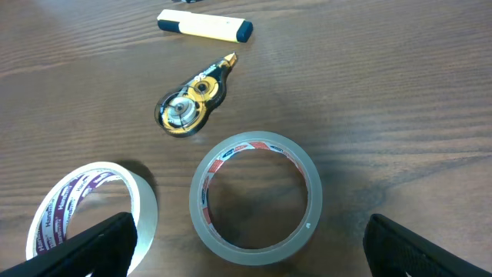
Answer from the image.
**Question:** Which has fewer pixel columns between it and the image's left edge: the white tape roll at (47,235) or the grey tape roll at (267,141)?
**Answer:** the white tape roll

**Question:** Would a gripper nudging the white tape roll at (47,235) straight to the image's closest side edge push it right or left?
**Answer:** left

